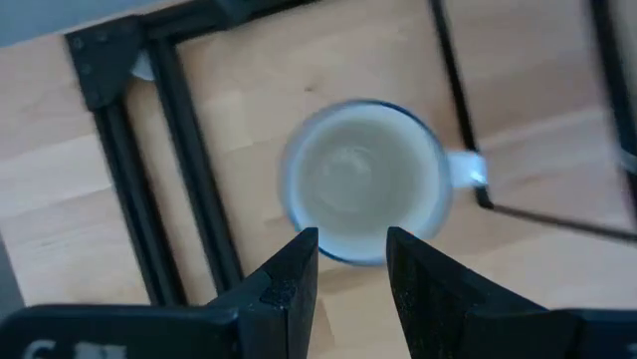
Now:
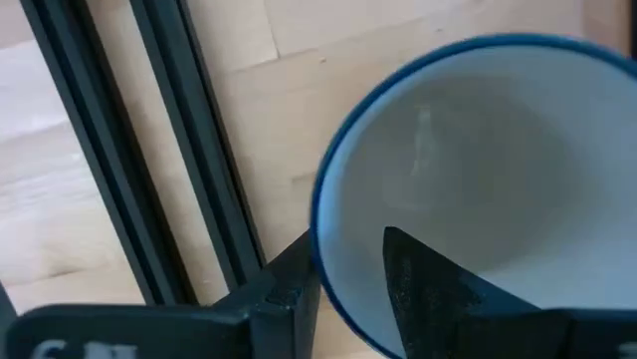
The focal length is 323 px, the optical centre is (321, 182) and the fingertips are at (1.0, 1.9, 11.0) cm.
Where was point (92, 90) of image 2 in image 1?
[128, 167]
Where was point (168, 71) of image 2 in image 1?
[183, 148]
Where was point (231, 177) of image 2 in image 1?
[223, 222]
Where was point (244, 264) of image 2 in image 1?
[232, 284]
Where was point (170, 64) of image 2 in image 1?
[184, 144]
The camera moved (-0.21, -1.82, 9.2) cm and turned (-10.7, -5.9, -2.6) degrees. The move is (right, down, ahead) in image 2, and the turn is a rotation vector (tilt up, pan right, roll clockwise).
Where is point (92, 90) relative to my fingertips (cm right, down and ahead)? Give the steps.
In image 1: (128, 167)
Lens distortion: small
With the camera's turn undone = (128, 167) rotated by (10.7, 5.9, 2.6) degrees = (168, 100)
Parallax in x = 168 - 92 = 76 px
Pixels from centre = 168 - 321 = -153 px
Depth = (focal length * move right - pixels from centre * move ahead) / parallax = (323 * (-0.21) - (-153) * 9.2) / 76 = (-67.83 - (-1407.6)) / 76 = 1339.77 / 76 = 17.6 cm
Right of the camera ~ -12.7 cm
Down from the camera ~ -5.1 cm
From the fingertips = (right, down, depth) - fingertips = (-12.7, -5.1, 17.6) - (1.0, 1.9, 11.0) = (-13.7, -7.0, 6.6) cm
Between the fingers? no
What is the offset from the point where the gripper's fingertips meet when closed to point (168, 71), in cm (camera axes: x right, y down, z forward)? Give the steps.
In image 1: (183, 148)
Lens distortion: small
With the camera's turn undone = (183, 148) rotated by (10.7, 5.9, 2.6) degrees = (219, 82)
Parallax in x = 219 - 168 = 51 px
Pixels from centre = 219 - 321 = -102 px
Depth = (focal length * move right - pixels from centre * move ahead) / parallax = (323 * (-0.21) - (-102) * 9.2) / 51 = (-67.83 - (-938.4)) / 51 = 870.57 / 51 = 17.1 cm
Right of the camera = (x - centre x) * depth / focal length = (168 - 321) * 17.1 / 323 = -8.1 cm
Down from the camera = (y - centre y) * depth / focal length = (71 - 182) * 17.1 / 323 = -5.9 cm
From the fingertips = (right, down, depth) - fingertips = (-8.1, -5.9, 17.1) - (1.0, 1.9, 11.0) = (-9.1, -7.8, 6.1) cm
Between the fingers? no
